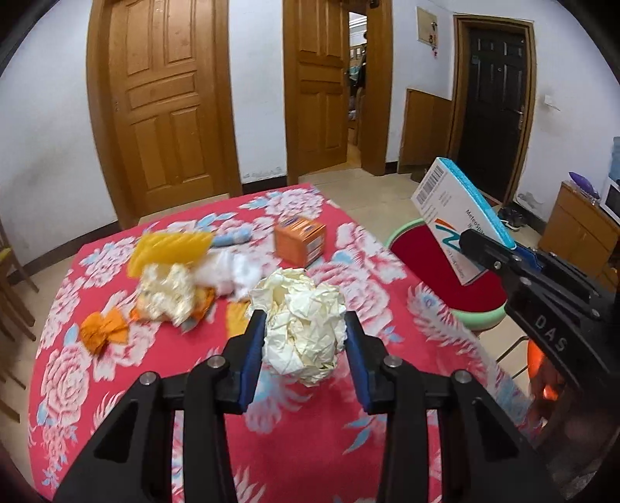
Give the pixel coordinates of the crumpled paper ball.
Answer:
(304,325)

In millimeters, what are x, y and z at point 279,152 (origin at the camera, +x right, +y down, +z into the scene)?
(-201, -739, 1587)

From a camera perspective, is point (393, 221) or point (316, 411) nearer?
point (316, 411)

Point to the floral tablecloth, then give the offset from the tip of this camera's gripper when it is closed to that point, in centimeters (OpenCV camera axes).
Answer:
[123, 369], offset (-18.6, 8.0, 3.6)

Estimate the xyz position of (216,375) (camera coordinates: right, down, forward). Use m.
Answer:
(-0.030, 0.039, 0.068)

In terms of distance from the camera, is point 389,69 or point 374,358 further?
point 389,69

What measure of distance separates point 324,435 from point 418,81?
247.7 centimetres

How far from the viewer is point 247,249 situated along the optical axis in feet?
1.049

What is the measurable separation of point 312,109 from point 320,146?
37.3cm

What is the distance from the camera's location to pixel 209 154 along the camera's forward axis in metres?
1.541

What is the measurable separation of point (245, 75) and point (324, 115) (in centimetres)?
90.9

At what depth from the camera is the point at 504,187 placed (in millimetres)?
1691

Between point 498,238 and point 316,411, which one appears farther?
point 316,411

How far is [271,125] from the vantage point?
1.442m

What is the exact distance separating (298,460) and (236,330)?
0.122 metres

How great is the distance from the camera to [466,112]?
1.791 metres

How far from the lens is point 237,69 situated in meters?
1.106

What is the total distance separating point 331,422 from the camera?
14.8 centimetres

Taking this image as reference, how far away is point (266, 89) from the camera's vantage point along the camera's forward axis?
1.267 metres
